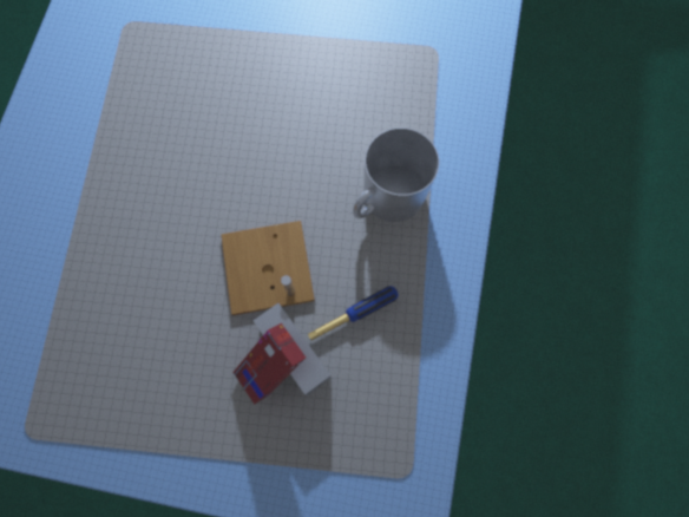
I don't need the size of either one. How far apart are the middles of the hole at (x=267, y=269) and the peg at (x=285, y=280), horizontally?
4.0 cm

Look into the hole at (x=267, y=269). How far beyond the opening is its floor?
0.4 cm

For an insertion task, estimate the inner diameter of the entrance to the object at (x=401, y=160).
8.0 cm

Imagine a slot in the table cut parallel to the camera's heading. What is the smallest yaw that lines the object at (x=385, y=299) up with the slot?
61 degrees

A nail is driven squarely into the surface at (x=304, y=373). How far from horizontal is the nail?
90 degrees

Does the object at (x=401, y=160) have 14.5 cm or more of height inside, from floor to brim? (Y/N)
N

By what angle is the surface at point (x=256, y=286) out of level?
0 degrees

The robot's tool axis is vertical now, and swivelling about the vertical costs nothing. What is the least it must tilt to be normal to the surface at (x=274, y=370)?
51 degrees

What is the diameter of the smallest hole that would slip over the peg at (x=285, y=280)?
1.0 cm

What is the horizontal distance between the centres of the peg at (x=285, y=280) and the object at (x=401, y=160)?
18.2 cm

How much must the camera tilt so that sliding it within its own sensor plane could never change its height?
17 degrees

